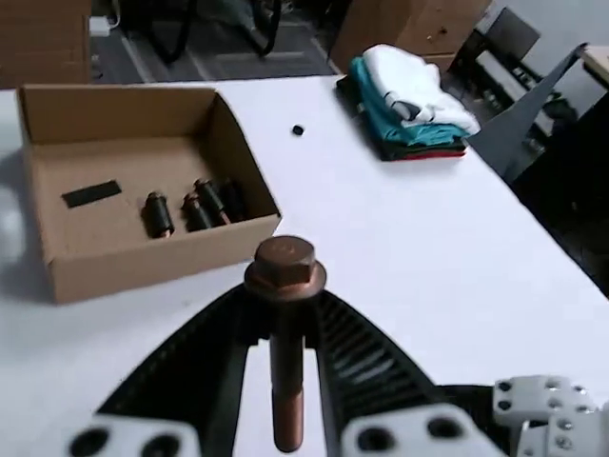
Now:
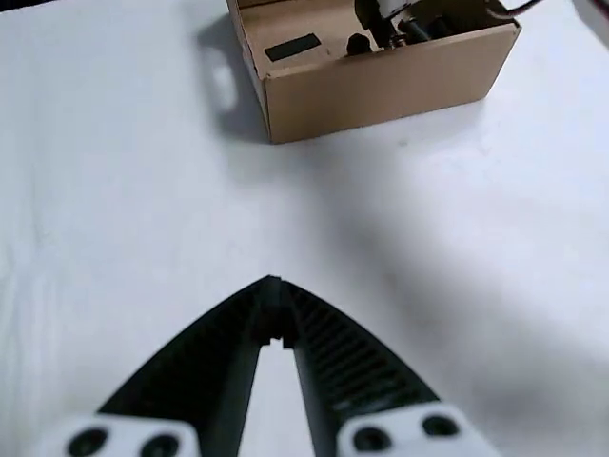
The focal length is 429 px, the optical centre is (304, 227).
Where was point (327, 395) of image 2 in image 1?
on the gripper
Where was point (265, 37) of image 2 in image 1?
[63, 181]
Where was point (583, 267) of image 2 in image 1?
[315, 413]
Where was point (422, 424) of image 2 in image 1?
on the gripper
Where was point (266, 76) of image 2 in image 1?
[52, 261]
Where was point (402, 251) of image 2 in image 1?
hidden
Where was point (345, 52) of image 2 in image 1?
[143, 206]
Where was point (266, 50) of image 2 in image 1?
[64, 196]
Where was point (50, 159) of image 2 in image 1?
out of view
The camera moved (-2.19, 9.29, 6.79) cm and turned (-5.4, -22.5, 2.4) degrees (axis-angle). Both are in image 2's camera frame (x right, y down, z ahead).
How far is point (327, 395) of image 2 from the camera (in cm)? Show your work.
Match in image 1: it moves with the camera, so can't triangulate
Depth by eye ≈ 8.7 cm
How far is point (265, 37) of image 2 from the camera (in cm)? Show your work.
Match in image 1: (63, 181)
Lens distortion: small
With the camera's turn undone = (63, 181) rotated by (5.4, 22.5, -2.4) degrees = (249, 153)
Shift in y = 153 - 37 = 116 px
Pixels from centre = 153 - 227 = -74 px
Depth = (focal length * move down - pixels from centre * move ahead) / shift = (429 * 9.29 - (-74) * 6.79) / 116 = (3985.41 - (-502.46)) / 116 = 4487.87 / 116 = 38.7 cm
